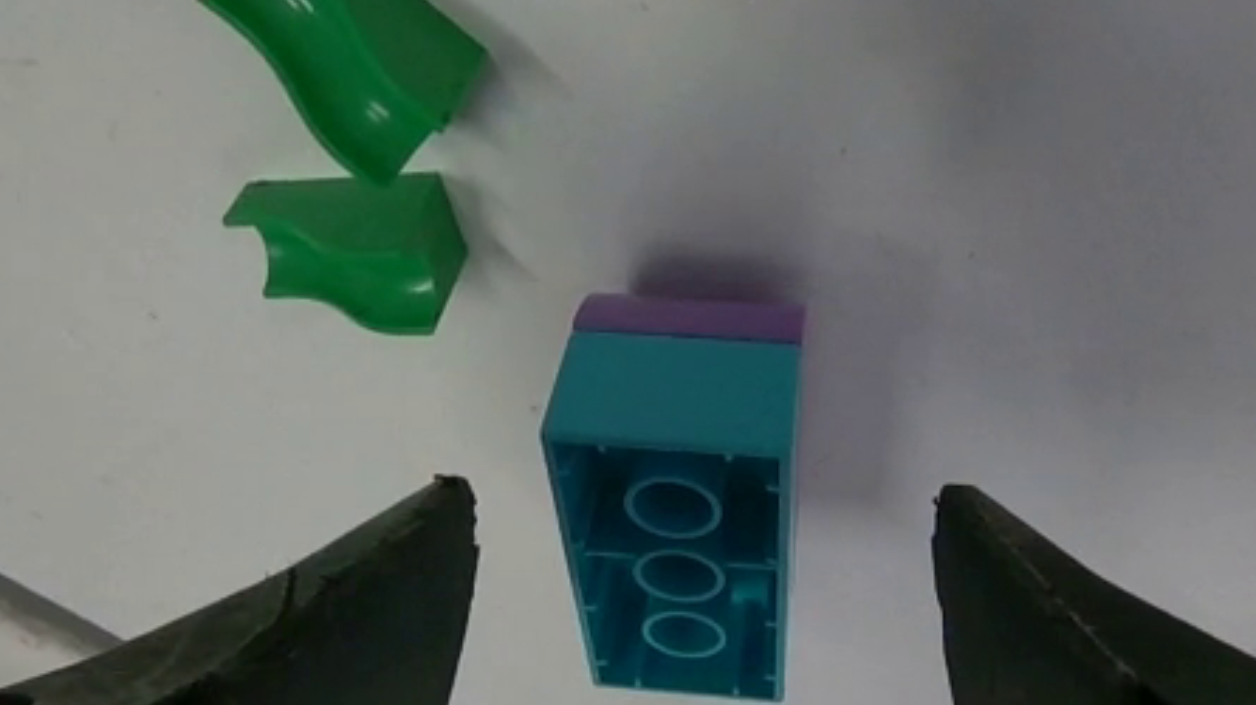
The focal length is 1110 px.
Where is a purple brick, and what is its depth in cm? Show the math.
Position in the image: (757, 322)
Edge pixels: (580, 311), (803, 325)
Size in pixels = √((803 − 580)² + (325 − 311)²) = 223 px
True size ≈ 3.1 cm
Distance = focal length × true size ÷ size in pixels = 1110 × 3.1 ÷ 223 = 15.4 cm
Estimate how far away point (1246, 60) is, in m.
0.137
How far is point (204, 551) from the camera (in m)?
0.246
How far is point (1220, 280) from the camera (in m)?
0.162
